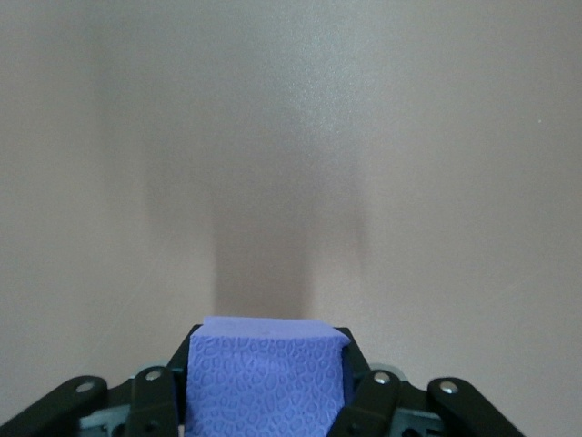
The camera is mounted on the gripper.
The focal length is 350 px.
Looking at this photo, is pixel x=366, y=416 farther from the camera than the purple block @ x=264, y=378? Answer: No
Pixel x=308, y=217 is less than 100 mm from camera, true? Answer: No
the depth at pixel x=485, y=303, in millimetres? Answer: Approx. 229 mm
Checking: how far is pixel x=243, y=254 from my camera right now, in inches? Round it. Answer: Approx. 9 in
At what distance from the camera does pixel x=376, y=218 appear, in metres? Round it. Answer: Approx. 0.24 m
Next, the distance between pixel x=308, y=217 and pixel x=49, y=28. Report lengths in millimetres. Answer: Approx. 235 mm
